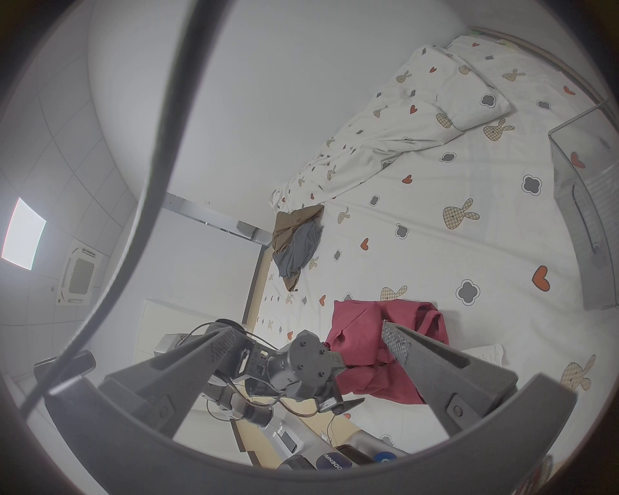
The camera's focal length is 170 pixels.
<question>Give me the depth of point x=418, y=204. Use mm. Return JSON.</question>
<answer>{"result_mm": 400}</answer>
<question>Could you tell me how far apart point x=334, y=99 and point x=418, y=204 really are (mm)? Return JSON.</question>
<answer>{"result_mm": 859}</answer>
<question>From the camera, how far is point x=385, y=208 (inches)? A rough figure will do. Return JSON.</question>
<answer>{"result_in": 20}</answer>
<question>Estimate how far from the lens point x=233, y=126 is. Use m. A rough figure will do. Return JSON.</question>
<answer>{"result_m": 1.02}</answer>
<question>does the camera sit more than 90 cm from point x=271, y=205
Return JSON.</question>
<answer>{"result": true}</answer>
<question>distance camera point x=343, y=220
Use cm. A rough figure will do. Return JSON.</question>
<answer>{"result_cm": 70}</answer>
